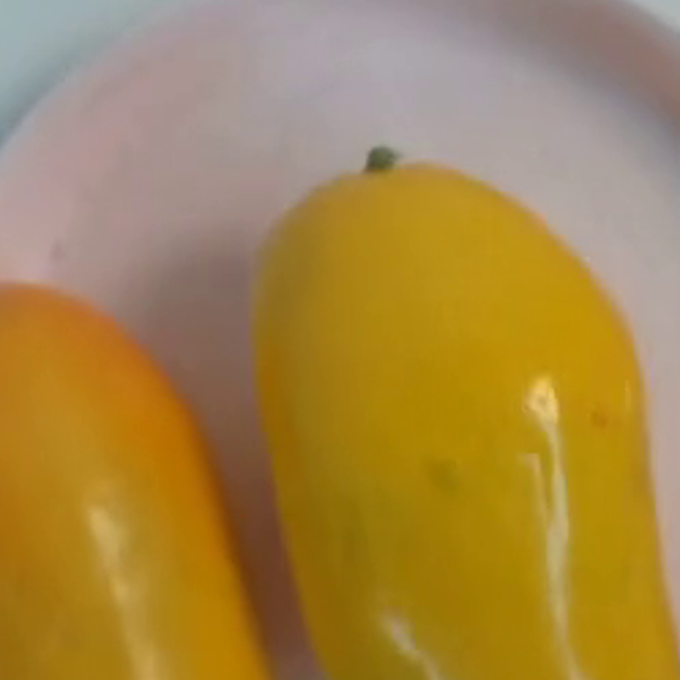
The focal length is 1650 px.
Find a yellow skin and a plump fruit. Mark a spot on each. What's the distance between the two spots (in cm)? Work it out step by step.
Yellow skin: pixel (449, 378), depth ~ 25.7 cm
Plump fruit: pixel (55, 536), depth ~ 26.5 cm
Difference in the image plane ~ 6.8 cm
Depth difference = 26.5 - 25.7 = 0.8 cm
Straight-line distance = sqrt(difference in the image plane**2 + depth difference**2) = sqrt(6.8**2 + 0.8**2) = 6.8 cm
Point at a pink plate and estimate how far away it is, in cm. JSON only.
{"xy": [135, 195], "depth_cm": 33.3}
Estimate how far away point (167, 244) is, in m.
0.332
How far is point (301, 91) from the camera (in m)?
0.328
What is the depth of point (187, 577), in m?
0.271
